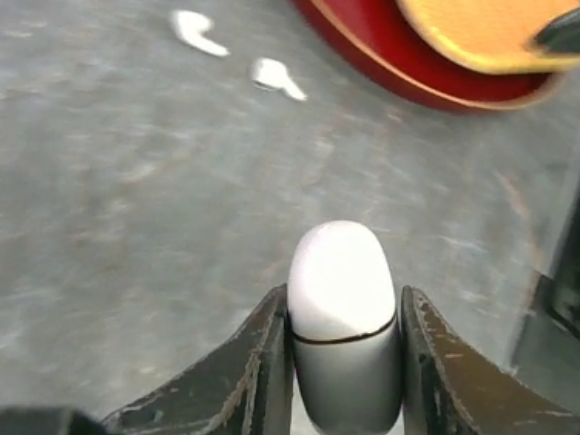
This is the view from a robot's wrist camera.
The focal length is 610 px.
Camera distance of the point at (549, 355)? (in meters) 0.397 meters
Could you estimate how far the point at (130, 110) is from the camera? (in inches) 13.2 inches
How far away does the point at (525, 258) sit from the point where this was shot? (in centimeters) 42.3 centimeters
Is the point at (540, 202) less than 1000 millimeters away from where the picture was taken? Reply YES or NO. YES
